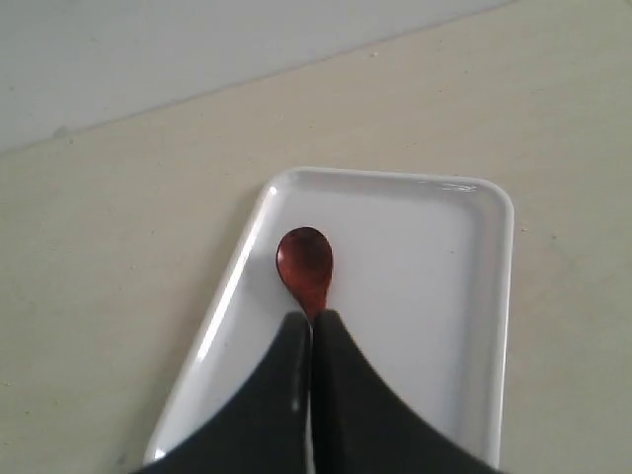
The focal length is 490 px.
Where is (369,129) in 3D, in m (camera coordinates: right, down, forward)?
(0.051, -0.079, 0.445)

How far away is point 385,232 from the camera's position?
14.58 inches

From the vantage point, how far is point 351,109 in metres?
0.468

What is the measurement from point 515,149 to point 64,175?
0.426 metres

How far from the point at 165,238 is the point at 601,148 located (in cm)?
35.6

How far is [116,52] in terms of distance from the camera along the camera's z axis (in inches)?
18.66

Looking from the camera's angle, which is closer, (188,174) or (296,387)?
(296,387)

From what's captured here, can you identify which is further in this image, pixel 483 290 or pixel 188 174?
pixel 188 174

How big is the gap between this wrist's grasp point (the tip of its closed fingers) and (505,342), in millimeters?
217

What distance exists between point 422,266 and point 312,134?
17.6 centimetres

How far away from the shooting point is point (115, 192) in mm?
463

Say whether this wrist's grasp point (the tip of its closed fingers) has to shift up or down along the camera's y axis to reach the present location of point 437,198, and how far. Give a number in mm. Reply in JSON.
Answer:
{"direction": "up", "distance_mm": 45}

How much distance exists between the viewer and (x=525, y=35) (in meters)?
0.481

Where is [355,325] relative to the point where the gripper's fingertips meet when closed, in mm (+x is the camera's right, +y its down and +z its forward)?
(28, 42, 209)

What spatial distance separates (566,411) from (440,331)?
79 millimetres

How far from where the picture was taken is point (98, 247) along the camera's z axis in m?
0.423

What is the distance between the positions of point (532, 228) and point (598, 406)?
0.403 ft

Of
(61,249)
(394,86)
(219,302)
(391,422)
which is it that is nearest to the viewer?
(391,422)

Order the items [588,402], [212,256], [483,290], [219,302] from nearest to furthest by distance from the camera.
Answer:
[588,402] < [483,290] < [219,302] < [212,256]

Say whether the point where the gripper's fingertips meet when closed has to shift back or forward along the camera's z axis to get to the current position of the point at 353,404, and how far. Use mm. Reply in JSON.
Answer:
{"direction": "back", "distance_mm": 43}

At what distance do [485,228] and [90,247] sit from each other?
0.326m

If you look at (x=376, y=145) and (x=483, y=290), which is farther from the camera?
(x=376, y=145)

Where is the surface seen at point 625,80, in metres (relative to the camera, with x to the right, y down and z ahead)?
(0.264, -0.115, 0.416)

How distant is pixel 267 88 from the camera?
1.688ft

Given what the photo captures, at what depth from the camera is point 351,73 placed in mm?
502

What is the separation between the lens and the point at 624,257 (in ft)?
1.048

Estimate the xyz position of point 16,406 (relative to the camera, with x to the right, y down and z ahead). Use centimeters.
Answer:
(-20.9, 13.4, 34.5)
